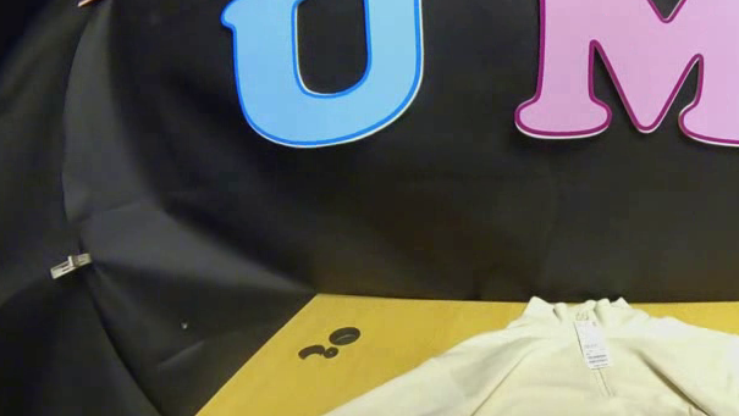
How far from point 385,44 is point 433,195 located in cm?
25.3

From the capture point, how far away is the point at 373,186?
59.0 centimetres

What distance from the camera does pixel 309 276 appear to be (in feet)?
2.500

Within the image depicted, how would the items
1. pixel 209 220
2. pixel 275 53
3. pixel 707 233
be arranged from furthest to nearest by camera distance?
pixel 209 220 > pixel 275 53 > pixel 707 233

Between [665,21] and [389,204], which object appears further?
[389,204]

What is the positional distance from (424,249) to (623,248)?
0.314 metres

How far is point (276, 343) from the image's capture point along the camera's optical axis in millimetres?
656

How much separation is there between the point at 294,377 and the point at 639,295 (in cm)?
57.7

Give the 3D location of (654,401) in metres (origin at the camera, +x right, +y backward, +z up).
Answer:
(0.313, -0.308, -0.257)

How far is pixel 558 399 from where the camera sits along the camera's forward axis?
1.218 ft

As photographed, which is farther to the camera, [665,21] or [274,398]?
[274,398]

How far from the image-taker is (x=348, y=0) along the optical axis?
474 millimetres

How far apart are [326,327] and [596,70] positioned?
614mm

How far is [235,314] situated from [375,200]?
0.451 meters

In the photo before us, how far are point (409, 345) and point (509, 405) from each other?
0.206 metres

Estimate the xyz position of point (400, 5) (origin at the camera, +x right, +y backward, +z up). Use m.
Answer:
(0.009, -0.450, 0.297)

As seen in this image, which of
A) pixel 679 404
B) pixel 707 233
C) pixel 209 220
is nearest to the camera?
pixel 679 404

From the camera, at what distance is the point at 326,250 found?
707 mm

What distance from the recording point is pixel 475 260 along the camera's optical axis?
23.59 inches

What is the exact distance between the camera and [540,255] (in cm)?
54.6

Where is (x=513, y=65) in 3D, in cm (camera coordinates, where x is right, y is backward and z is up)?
(15.5, -42.6, 20.2)

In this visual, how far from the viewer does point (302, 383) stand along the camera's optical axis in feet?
1.728

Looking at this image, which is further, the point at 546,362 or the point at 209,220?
the point at 209,220
